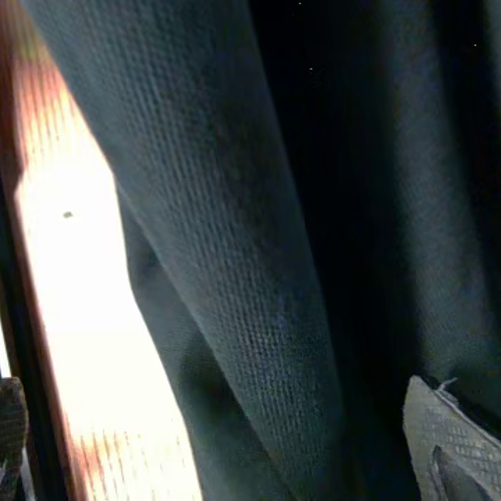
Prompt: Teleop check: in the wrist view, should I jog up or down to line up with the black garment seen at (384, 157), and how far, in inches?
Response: 1.3 inches up in the tool frame.

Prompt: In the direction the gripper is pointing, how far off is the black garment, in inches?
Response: 3.8 inches forward.

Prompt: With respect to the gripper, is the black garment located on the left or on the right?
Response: Going by the photo, right.

